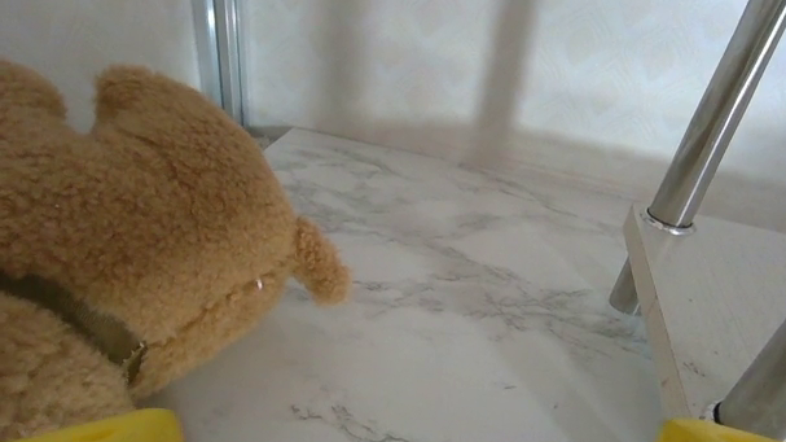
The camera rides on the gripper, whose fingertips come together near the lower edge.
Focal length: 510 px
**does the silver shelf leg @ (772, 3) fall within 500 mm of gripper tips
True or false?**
True.

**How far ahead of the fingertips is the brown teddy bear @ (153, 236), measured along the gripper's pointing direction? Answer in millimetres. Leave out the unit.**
97

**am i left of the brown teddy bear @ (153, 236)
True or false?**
False.

